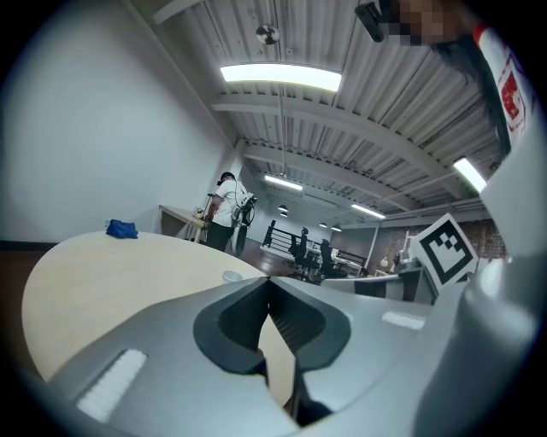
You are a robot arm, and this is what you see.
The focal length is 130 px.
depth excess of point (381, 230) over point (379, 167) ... 1.57 meters
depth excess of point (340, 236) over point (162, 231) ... 2.66 meters
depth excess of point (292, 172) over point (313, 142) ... 1.61 meters
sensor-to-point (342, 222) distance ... 4.34 meters
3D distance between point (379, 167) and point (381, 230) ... 2.70 meters
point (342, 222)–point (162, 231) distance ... 5.10 meters
